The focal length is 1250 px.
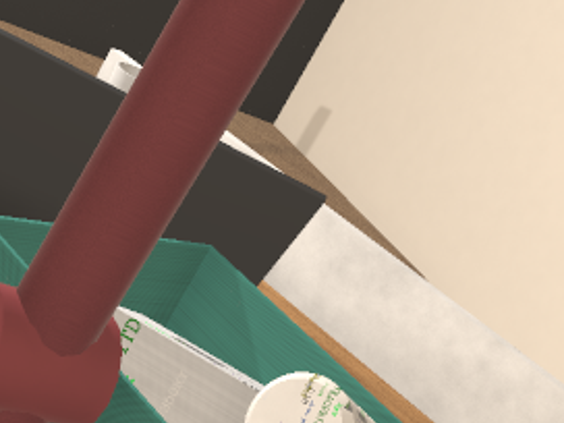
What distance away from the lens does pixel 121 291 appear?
717mm

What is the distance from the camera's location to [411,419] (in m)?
1.315

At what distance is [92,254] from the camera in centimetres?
69.3

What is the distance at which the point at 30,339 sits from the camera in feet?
2.326

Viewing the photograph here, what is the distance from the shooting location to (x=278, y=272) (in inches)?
57.79

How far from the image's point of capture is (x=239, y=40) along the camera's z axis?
0.651m

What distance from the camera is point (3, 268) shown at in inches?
33.67
